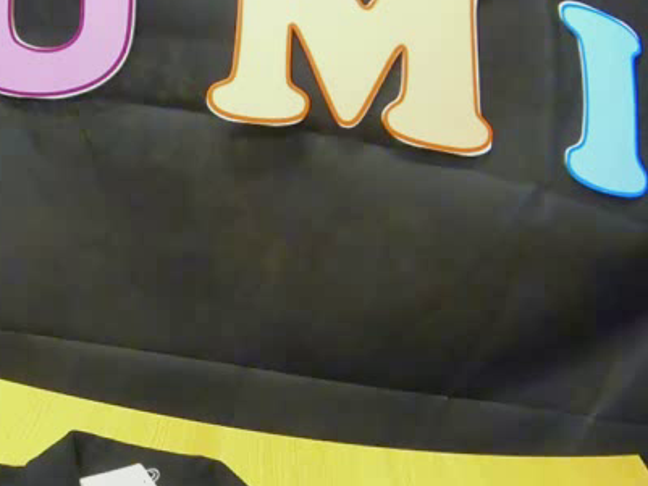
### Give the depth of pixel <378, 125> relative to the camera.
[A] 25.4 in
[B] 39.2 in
[A]

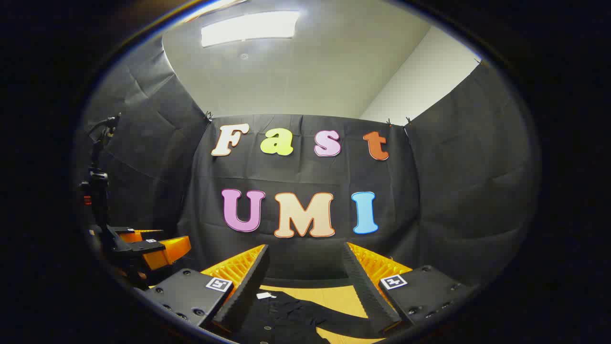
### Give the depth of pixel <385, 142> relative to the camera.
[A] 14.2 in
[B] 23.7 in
[B]

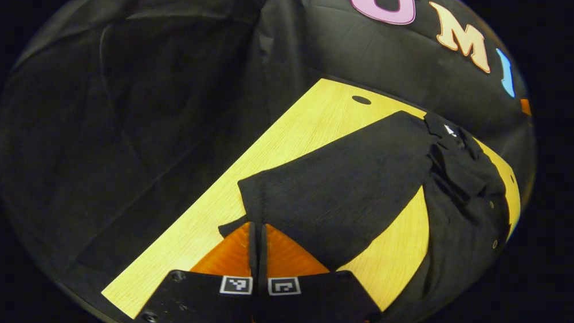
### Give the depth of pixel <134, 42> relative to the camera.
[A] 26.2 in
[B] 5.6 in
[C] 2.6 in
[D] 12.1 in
[B]

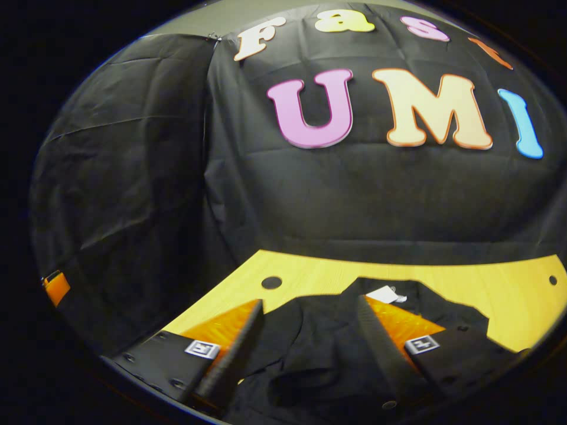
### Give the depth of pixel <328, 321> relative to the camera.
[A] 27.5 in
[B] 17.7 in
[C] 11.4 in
[C]

